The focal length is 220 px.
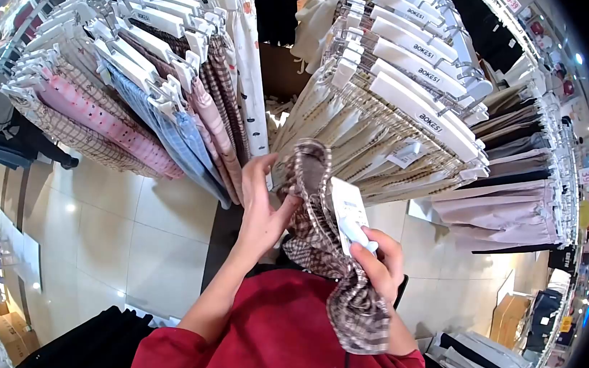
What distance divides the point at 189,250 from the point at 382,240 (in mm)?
1329

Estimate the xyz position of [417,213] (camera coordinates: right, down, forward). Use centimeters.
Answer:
(103.4, 22.8, 163.3)

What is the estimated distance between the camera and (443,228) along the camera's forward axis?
5.387 feet

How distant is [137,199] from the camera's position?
1.308 metres

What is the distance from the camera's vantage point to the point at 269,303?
35.4cm

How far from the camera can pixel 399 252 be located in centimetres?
20.9

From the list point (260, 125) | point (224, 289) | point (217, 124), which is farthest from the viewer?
point (260, 125)

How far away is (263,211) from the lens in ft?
0.954

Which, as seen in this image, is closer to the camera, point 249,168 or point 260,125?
point 249,168

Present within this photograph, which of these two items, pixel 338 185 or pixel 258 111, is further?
pixel 258 111

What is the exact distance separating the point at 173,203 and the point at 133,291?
0.884 metres

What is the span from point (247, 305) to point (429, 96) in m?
0.450

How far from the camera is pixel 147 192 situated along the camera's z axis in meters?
1.319

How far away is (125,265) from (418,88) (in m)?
1.888

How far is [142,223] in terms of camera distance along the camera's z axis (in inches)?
49.07

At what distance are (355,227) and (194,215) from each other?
3.895ft

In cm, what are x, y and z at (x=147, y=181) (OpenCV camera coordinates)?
(-105.6, -3.2, 134.5)

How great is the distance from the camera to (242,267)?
28.6cm

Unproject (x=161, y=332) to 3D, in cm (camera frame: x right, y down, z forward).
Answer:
(-19.9, 22.9, 23.7)

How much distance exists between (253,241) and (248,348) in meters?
0.157

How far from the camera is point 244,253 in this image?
0.283m

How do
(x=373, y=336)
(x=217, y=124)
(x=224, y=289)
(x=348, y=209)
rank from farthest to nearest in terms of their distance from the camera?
(x=217, y=124) → (x=224, y=289) → (x=348, y=209) → (x=373, y=336)

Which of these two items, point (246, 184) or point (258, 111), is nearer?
point (246, 184)
